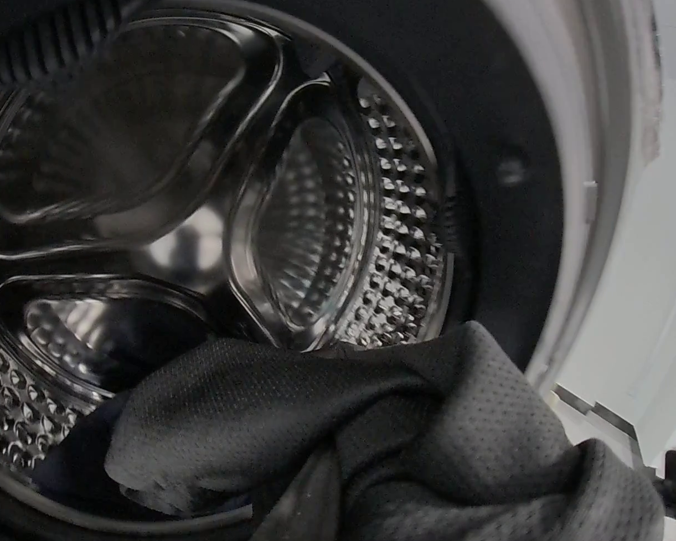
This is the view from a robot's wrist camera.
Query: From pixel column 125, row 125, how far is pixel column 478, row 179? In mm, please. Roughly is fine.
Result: 314 mm
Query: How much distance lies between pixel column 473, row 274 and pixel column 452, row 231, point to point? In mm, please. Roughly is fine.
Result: 33 mm
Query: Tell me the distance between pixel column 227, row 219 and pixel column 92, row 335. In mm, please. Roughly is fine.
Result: 217 mm
